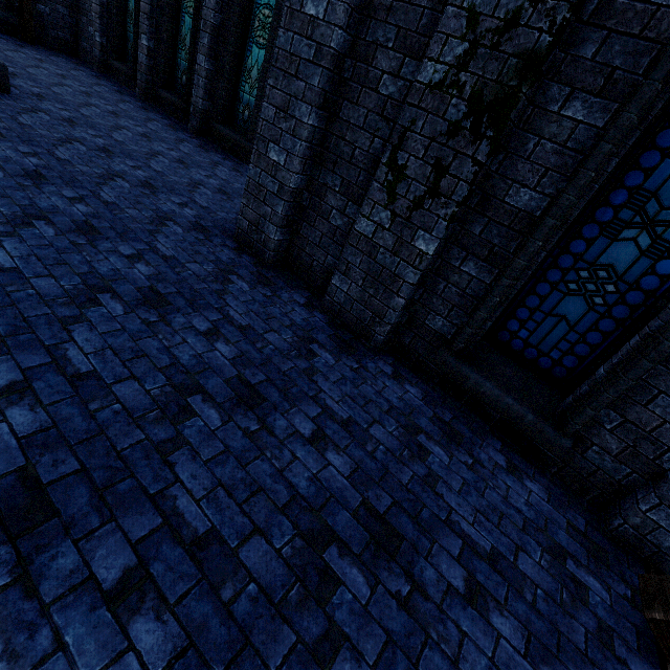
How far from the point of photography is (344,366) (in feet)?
12.3

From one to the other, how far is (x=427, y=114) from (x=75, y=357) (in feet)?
12.1

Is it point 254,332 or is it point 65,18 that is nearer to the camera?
point 254,332

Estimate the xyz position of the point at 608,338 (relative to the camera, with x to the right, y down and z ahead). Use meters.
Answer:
(2.77, 0.04, 3.39)

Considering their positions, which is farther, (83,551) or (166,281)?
(166,281)

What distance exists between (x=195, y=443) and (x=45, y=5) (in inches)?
679

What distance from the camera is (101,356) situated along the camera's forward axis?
2652 millimetres

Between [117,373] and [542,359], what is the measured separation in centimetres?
420

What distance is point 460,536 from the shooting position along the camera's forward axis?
2.58 metres

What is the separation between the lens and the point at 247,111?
30.0 ft

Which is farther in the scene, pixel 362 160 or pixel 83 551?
pixel 362 160

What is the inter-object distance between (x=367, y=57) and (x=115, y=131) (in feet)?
21.3

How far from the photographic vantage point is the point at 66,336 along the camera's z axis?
2678 mm

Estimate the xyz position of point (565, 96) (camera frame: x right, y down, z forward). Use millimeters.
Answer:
(1920, -1981, 2787)

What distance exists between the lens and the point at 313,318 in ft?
14.1

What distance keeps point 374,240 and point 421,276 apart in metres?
0.68

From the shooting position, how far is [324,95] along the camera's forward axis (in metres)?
3.86

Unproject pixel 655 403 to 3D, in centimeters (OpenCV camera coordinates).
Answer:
(283, 60, 295)

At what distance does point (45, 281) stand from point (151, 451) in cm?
209

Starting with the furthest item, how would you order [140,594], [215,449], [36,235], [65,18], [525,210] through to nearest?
1. [65,18]
2. [36,235]
3. [525,210]
4. [215,449]
5. [140,594]

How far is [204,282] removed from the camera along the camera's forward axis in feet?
13.2

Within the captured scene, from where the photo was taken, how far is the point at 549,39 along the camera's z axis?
8.39 ft

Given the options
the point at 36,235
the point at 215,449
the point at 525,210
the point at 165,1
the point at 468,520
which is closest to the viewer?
the point at 215,449
